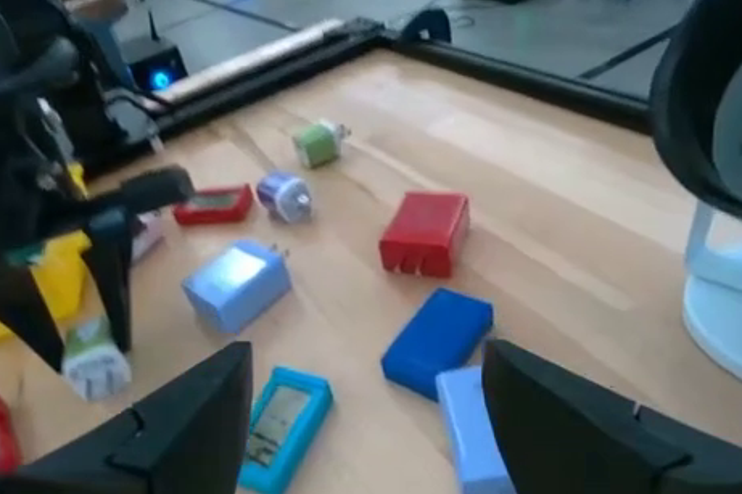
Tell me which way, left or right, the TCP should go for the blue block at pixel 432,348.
right

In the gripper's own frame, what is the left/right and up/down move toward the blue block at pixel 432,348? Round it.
right by 5 centimeters, then down by 8 centimeters

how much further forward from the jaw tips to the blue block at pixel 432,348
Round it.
15 centimeters

